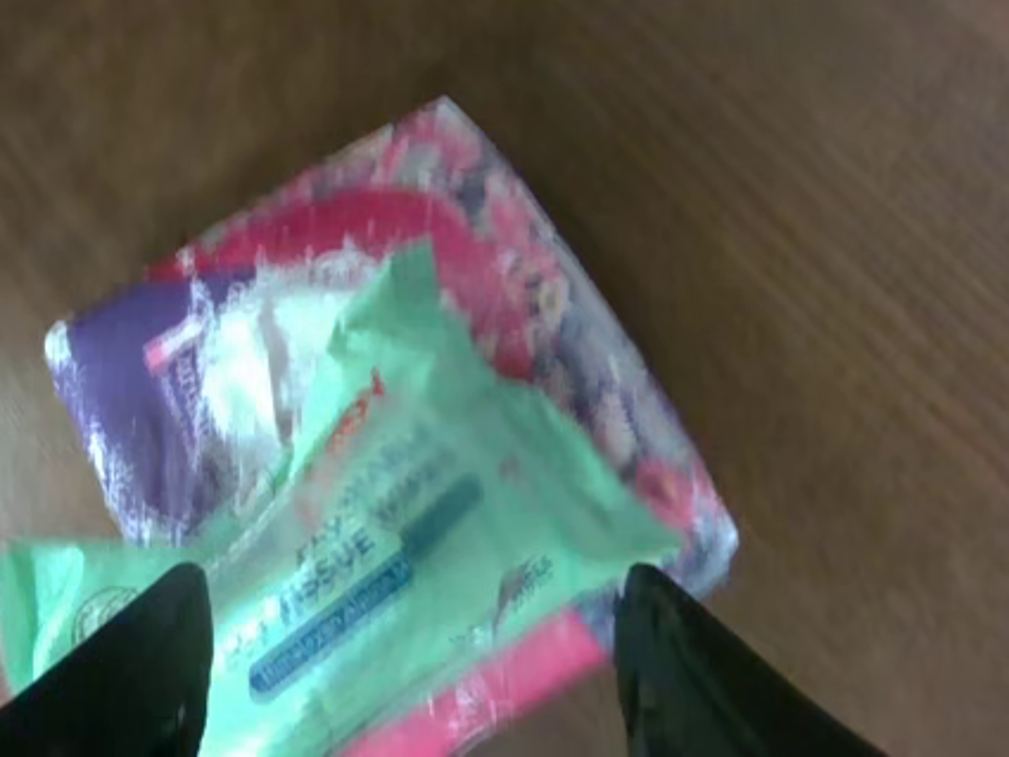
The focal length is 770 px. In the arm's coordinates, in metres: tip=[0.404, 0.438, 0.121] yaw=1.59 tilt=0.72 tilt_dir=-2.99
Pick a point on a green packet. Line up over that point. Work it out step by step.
Green packet: pixel (452, 518)
Where the gripper would land: (425, 596)
Offset right in the image: about 0.004 m
Offset up in the image: about 0.013 m
Image right, in the arm's axes = (cos(yaw), sin(yaw)) = (cos(1.59), sin(1.59)) = (-0.019, 1.000)
Image up, in the arm's axes = (-sin(yaw), cos(yaw)) = (-1.000, -0.019)
Move = offset right * image right + offset up * image up = 0.004 * (-0.019, 1.000) + 0.013 * (-1.000, -0.019) = (-0.013, 0.004) m
Target = tip + move = (0.404, 0.438) + (-0.013, 0.004) = (0.391, 0.442) m
Length of the move = sqrt((-0.013)^2 + 0.004^2) = 0.014 m
Lined up before the move (within 0.02 m)? 0.014 < 0.02, so yes
